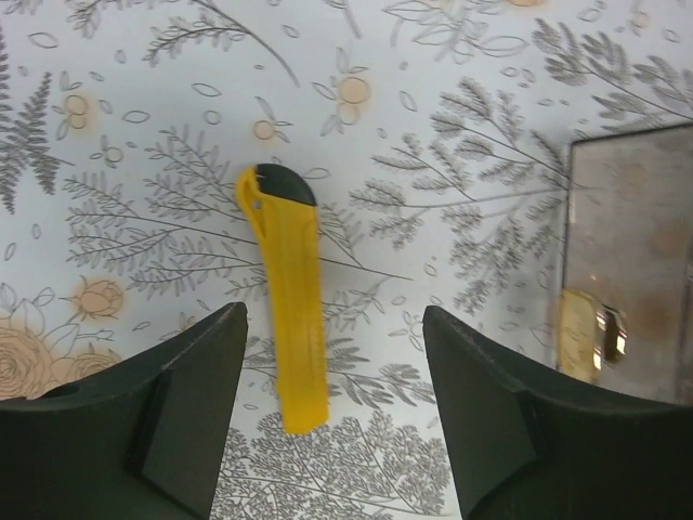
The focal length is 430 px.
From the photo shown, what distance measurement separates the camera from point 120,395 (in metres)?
0.070

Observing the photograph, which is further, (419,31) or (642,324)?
(642,324)

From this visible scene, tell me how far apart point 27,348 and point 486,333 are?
0.711 feet

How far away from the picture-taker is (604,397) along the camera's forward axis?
7.4 centimetres

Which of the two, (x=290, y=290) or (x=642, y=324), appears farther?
(x=642, y=324)

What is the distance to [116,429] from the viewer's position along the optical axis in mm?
64

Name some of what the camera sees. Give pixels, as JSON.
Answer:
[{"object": "clear box", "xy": [633, 249]}]

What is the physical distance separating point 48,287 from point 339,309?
0.132m

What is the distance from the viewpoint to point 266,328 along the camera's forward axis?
7.86 inches

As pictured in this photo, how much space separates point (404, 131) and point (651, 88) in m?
0.115

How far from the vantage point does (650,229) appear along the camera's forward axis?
8.02 inches

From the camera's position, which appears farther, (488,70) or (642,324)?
(642,324)

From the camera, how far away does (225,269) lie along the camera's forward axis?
0.193 m

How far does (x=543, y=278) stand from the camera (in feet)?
0.671

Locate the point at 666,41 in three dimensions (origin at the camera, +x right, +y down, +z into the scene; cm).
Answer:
(14.7, -9.9, 18.7)

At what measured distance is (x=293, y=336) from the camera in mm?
189

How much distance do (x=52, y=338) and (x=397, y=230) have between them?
167mm

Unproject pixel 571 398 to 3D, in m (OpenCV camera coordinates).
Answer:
(0.040, 0.023, 0.071)
